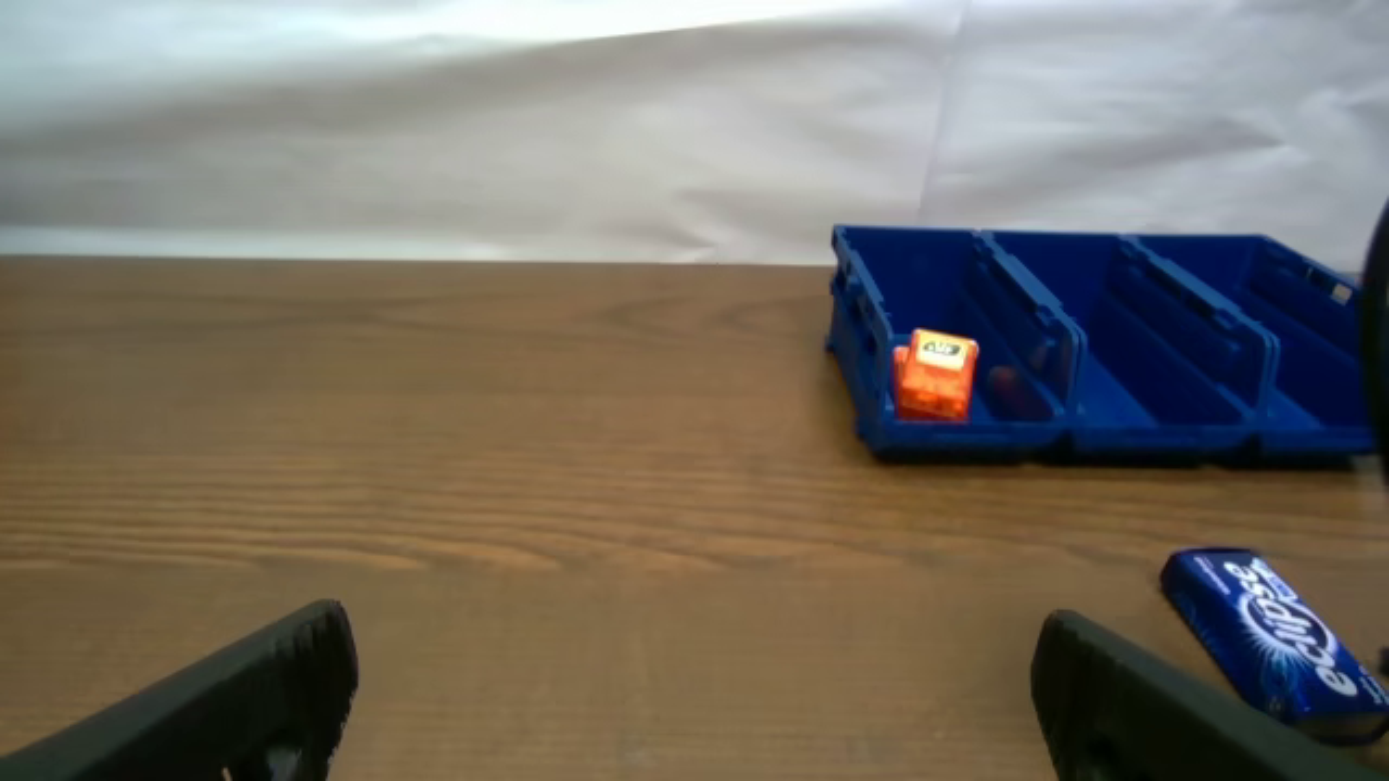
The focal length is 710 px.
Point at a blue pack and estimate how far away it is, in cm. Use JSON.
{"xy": [1294, 673], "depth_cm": 25.5}
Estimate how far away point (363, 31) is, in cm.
50.5
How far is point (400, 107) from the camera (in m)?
0.533
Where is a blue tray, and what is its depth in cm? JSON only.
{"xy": [1164, 339], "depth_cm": 42.0}
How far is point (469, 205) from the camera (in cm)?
57.7
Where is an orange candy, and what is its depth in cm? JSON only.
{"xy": [934, 378], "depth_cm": 38.8}
